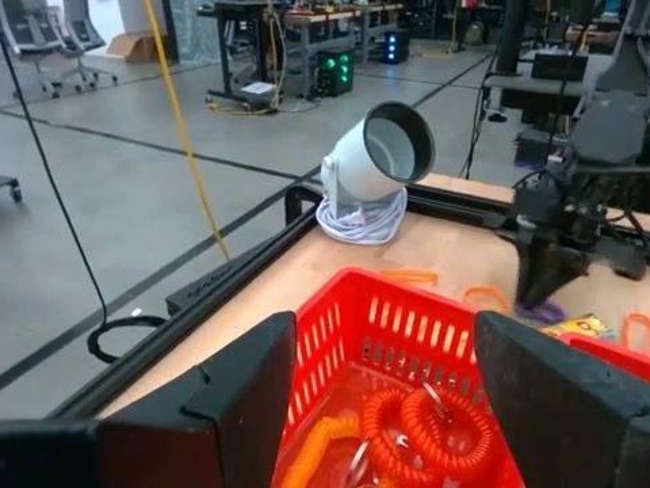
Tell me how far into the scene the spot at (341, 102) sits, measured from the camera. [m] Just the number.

4.68

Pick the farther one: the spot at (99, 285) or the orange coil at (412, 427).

spot at (99, 285)

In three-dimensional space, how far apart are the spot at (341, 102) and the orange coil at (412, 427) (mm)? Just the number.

4768

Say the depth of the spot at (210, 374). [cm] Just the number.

7

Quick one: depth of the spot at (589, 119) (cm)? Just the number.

41

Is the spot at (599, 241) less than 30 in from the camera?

yes

